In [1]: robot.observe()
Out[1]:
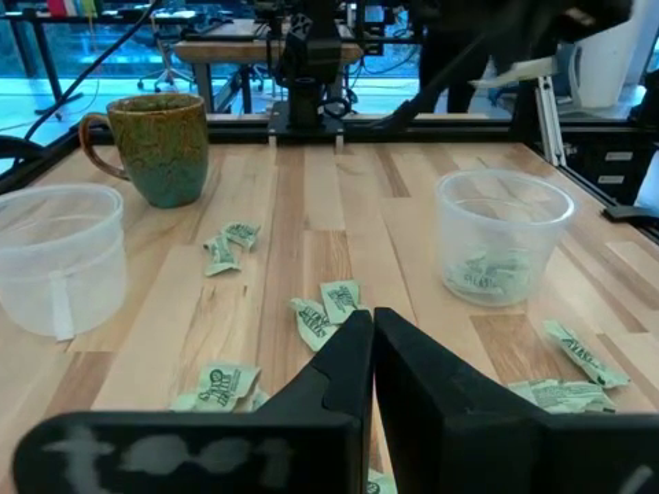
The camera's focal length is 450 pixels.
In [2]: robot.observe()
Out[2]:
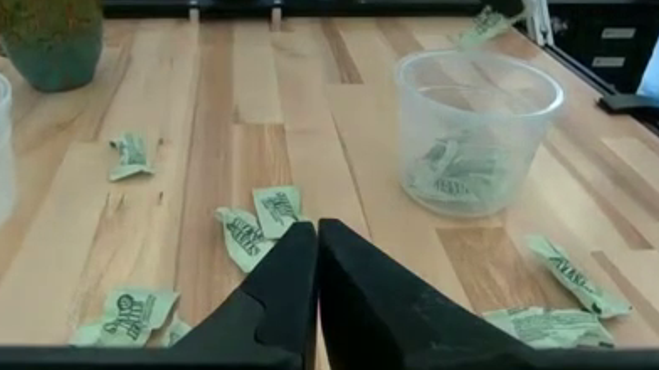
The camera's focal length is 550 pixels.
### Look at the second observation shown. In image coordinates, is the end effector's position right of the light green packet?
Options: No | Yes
Yes

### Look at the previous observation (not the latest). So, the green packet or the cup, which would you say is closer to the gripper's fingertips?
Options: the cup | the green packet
the green packet

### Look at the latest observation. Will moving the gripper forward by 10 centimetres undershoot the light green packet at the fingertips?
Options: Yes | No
Yes

